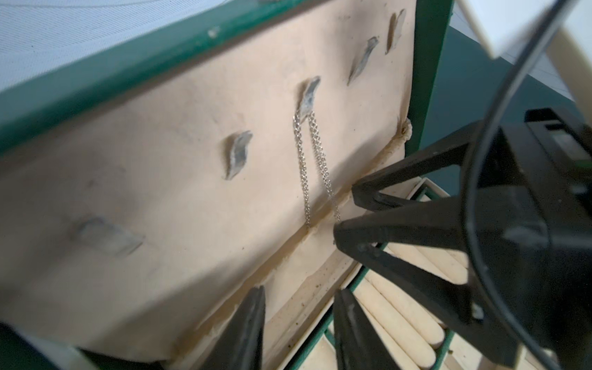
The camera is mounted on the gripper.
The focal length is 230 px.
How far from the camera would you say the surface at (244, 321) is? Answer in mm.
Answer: Approximately 78 mm.
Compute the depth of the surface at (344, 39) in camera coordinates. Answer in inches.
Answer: Approximately 3.9 in.
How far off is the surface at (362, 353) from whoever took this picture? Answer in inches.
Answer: I'd estimate 2.5 in.
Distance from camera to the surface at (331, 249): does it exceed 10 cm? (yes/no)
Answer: yes
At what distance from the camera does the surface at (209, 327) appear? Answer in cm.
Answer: Roughly 11.6 cm.
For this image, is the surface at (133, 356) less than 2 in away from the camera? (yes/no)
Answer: no
